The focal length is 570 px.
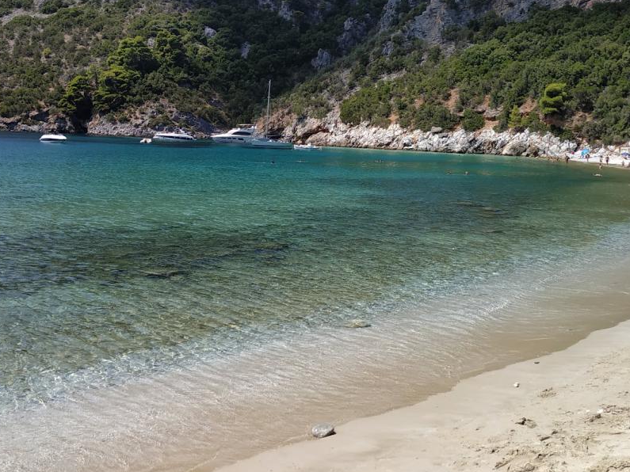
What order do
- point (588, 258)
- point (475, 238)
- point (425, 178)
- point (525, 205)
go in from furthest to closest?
1. point (425, 178)
2. point (525, 205)
3. point (475, 238)
4. point (588, 258)

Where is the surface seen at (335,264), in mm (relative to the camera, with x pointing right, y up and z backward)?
(553, -768, -15611)

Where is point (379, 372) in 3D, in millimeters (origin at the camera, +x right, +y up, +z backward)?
(943, -1995, -8348)

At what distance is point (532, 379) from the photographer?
313 inches

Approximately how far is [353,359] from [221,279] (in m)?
5.53

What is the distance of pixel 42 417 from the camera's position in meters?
6.72

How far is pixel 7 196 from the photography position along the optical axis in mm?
26988

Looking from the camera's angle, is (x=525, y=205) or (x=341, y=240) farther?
(x=525, y=205)

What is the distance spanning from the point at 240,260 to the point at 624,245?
12614 millimetres

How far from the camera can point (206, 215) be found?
23845 mm

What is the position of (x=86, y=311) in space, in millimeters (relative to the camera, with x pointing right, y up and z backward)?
(-4373, -1447, -10797)

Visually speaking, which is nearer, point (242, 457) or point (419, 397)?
point (242, 457)

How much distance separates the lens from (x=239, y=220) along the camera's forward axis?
22634mm

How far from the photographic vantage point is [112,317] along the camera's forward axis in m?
10.6

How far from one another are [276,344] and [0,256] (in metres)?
9.55

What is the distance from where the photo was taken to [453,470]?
546 centimetres

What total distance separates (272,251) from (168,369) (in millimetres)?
8843

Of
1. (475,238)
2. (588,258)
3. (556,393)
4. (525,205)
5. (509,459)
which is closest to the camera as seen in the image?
(509,459)

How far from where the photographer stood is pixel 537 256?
675 inches

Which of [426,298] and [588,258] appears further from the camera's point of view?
[588,258]

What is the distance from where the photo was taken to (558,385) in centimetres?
767

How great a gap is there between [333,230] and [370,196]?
12282 mm

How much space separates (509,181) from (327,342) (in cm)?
3826
